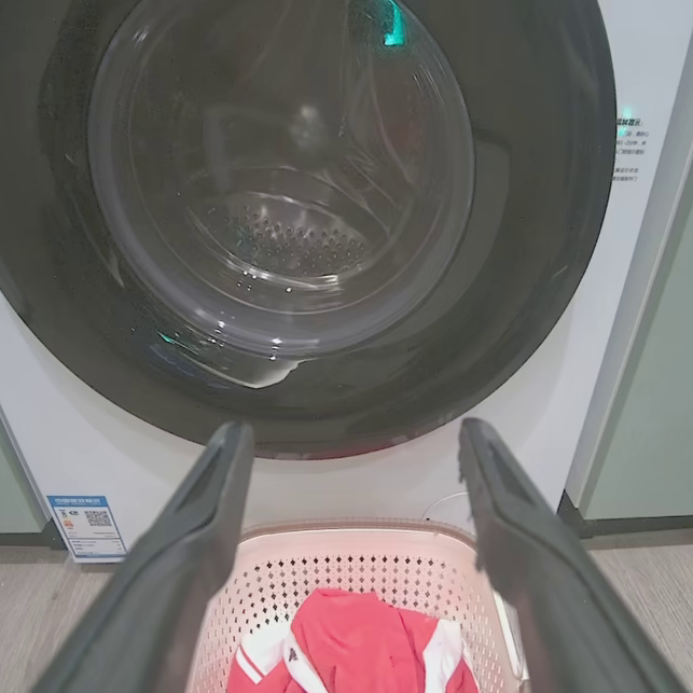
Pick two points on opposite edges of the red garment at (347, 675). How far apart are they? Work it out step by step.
Actual size: about 24.9 cm
Opposite edges: (230, 675), (471, 675)
Size in the image = 471 - 230 = 241 px
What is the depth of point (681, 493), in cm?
65.0
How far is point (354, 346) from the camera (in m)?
0.52
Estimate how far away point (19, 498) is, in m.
0.61
